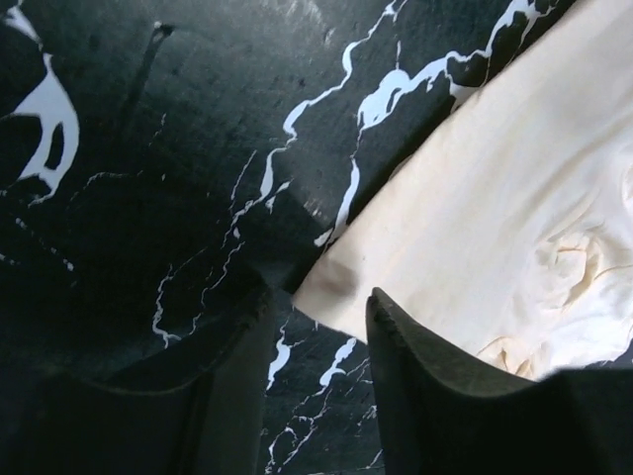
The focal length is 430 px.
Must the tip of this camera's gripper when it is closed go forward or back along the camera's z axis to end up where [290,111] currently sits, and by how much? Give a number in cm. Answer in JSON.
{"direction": "back", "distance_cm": 3.1}

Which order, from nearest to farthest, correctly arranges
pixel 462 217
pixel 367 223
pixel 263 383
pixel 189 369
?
1. pixel 189 369
2. pixel 263 383
3. pixel 367 223
4. pixel 462 217

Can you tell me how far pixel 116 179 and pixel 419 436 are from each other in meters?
0.090

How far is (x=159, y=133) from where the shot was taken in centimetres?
10.5

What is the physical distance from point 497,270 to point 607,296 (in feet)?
0.477

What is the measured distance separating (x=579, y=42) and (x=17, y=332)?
0.203 metres

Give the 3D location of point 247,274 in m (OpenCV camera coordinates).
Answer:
(-0.023, 0.012, 0.142)

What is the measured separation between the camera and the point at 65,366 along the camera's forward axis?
12.8cm

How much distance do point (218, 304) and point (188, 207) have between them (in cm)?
3.9

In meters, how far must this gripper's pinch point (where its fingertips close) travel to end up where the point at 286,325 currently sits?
0.024

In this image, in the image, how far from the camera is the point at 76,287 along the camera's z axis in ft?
0.383

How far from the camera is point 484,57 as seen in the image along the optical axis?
13.9cm

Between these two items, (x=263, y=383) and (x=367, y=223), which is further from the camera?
(x=367, y=223)

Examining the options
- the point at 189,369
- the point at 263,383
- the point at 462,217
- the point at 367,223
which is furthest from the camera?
the point at 462,217

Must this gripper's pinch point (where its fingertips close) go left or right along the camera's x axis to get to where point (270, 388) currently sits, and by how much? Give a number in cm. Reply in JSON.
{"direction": "left", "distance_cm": 2.0}

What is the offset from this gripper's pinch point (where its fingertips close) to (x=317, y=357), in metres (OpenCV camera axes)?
(0.000, 0.033, 0.036)

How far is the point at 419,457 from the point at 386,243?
0.332ft

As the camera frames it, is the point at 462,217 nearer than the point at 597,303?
Yes

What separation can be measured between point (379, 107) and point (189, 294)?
0.083 meters

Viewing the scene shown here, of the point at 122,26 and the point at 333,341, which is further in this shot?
the point at 333,341

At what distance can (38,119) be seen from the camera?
9.2cm

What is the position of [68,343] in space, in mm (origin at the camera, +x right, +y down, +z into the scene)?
(-72, 31, 125)

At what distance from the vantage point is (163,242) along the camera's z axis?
12.2cm

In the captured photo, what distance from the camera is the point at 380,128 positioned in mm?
135

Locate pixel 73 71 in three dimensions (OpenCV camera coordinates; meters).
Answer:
(-0.051, -0.035, 0.091)

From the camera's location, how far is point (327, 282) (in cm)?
15.3

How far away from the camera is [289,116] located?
0.119 meters
